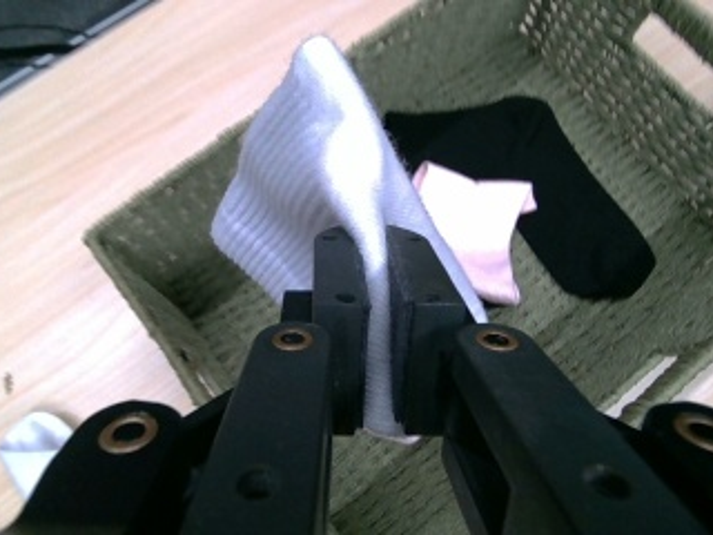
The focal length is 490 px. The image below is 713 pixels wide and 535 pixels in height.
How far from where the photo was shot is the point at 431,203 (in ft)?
1.217

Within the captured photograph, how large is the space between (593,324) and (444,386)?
0.330m

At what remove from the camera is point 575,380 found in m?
0.361

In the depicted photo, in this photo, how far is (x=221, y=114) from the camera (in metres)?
0.409

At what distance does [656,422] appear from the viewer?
0.211 ft

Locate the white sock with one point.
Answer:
[308,186]

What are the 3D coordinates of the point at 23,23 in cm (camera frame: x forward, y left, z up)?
(113.6, 81.5, 59.7)

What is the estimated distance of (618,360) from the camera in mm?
342

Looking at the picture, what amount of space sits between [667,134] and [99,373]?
46.5 centimetres

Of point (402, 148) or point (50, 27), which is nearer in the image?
point (402, 148)

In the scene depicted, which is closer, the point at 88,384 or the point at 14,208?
the point at 88,384

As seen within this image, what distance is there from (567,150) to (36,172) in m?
0.439

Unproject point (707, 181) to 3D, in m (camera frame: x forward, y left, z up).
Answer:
(0.372, -0.262, 0.064)

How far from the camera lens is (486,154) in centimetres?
39.3

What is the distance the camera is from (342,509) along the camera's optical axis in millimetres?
332

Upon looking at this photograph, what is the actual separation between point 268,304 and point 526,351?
306 mm

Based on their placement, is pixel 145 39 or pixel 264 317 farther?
pixel 145 39

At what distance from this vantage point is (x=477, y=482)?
0.247 ft
